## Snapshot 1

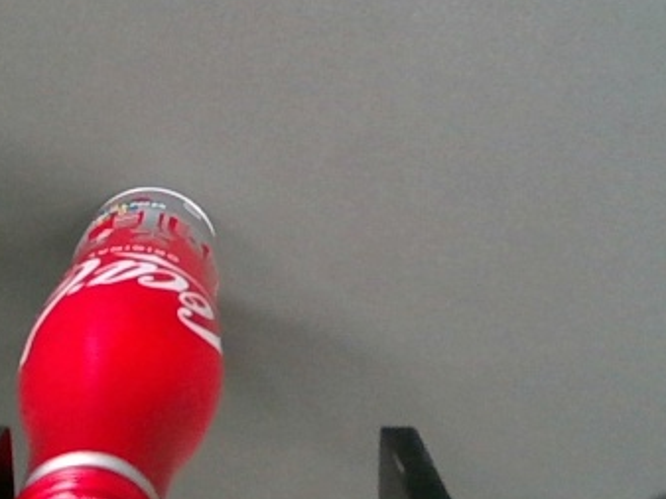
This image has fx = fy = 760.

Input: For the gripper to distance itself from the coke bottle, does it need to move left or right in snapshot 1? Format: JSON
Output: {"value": "right"}
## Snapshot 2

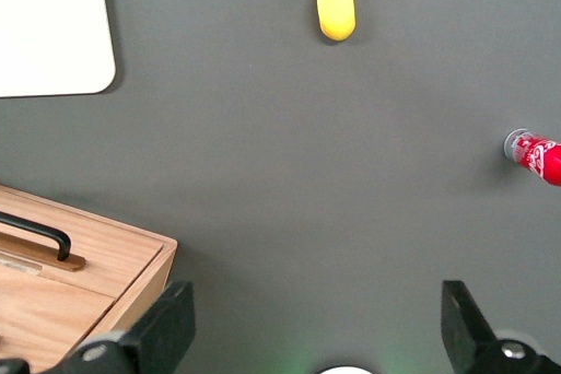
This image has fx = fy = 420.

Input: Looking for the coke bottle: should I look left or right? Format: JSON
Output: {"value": "right"}
